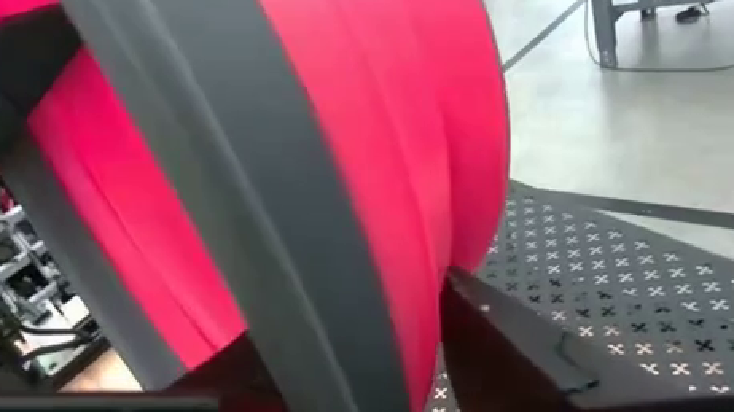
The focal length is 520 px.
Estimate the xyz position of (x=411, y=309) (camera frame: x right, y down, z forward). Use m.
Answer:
(0.006, 0.014, 0.069)

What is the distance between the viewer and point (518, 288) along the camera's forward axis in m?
0.290

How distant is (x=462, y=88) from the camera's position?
96 millimetres

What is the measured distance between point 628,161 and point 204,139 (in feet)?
7.228

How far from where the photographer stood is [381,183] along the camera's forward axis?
6.3 centimetres

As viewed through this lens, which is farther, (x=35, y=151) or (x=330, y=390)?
(x=35, y=151)

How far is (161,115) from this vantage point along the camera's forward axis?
2.03 inches

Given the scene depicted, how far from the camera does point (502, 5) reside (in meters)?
4.134

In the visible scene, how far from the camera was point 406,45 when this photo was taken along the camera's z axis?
7.7cm

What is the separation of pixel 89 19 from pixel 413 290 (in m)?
0.050

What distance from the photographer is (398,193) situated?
2.59 inches

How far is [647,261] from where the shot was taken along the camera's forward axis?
0.905ft

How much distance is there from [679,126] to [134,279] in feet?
7.666

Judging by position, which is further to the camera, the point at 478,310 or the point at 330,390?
the point at 478,310

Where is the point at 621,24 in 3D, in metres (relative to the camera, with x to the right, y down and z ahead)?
(1.479, -1.058, 3.053)

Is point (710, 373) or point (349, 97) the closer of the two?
point (349, 97)

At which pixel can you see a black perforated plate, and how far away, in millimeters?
(652,307), 252 millimeters
